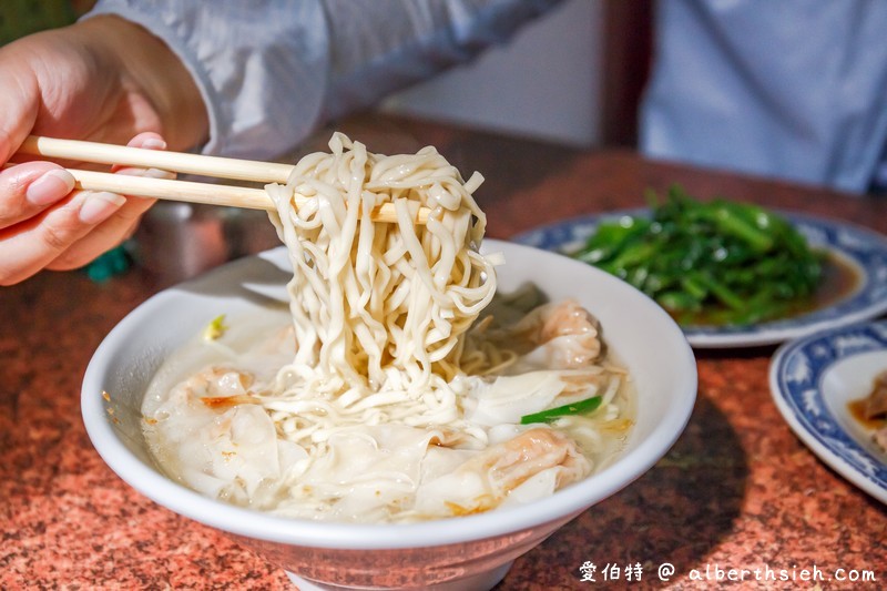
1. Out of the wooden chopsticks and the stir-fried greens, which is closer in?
The wooden chopsticks sits closer.
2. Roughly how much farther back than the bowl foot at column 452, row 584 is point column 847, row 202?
0.347 m, approximately.
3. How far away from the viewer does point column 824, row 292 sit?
I'd say 0.614 m.
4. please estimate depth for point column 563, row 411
0.424 m or so.
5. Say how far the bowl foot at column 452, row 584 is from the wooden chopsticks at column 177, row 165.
Around 0.157 m.
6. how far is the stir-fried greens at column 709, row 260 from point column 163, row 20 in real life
0.281 m
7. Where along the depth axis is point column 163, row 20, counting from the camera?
I'd say 0.527 m.
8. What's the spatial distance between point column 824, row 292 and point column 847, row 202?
My estimate is 0.138 m.
